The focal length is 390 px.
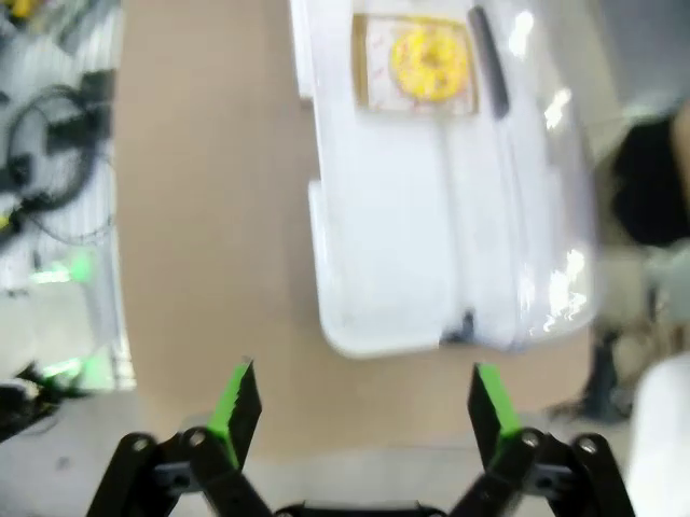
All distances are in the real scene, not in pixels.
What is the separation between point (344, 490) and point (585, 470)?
1.53 m

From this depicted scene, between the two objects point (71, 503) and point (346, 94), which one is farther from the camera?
point (71, 503)

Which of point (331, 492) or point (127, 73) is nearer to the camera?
point (127, 73)

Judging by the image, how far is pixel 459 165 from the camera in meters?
0.44

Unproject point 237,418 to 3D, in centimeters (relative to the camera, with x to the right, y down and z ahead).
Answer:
(-3.3, 4.6, 11.0)

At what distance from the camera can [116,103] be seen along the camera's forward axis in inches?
16.35

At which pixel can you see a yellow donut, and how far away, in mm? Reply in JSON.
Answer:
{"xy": [429, 59], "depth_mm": 404}

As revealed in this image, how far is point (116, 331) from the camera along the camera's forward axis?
55.9 cm

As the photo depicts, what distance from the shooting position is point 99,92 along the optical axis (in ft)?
1.76

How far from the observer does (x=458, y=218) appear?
43.8cm

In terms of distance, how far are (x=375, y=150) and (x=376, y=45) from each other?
0.14 m

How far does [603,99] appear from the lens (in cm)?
121.6

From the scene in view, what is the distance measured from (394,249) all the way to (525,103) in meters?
0.26

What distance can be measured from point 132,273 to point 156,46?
0.30 metres

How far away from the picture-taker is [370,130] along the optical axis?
1.410 ft

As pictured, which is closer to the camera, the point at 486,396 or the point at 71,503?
the point at 486,396

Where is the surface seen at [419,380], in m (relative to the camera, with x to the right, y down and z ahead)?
(0.087, 0.135, 0.447)

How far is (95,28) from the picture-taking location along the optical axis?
540mm
